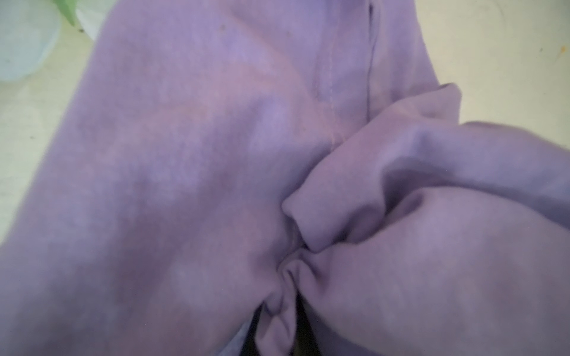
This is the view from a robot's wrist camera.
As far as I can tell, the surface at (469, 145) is 6 centimeters from the camera.
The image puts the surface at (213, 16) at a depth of 8 centimeters.
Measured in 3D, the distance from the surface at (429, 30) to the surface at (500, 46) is 6 centimeters.
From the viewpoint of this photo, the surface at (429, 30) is 12 centimeters away.
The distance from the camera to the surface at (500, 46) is 14 centimeters.
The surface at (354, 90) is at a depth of 10 centimeters.
